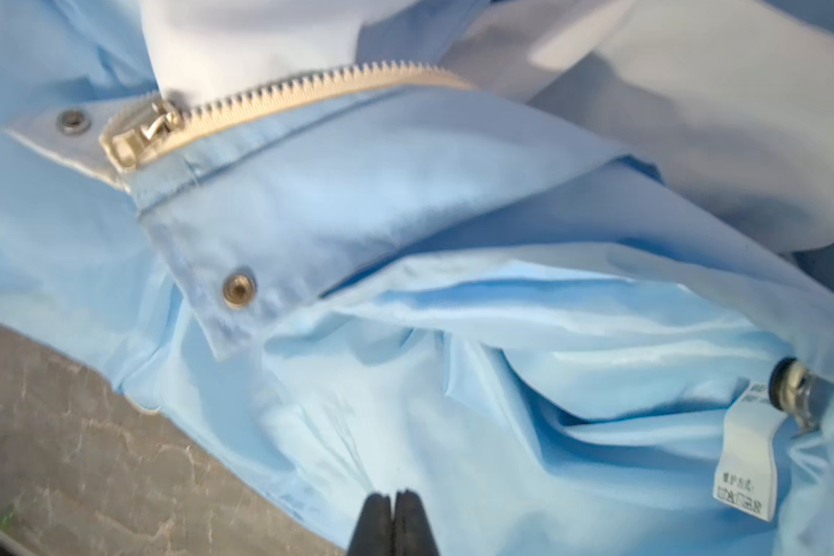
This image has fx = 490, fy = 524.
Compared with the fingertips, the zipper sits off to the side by 2.3 in left.
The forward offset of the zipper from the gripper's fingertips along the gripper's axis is 2.7 in.
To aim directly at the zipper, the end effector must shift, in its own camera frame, up.
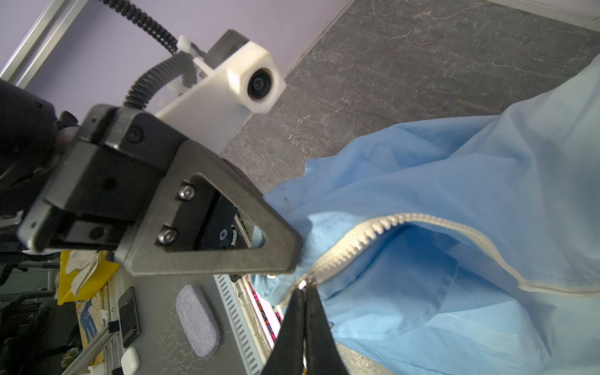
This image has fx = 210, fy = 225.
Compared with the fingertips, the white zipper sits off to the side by 0.6 in right.
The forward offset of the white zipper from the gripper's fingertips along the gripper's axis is 0.2 in.
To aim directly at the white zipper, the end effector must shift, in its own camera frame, up.
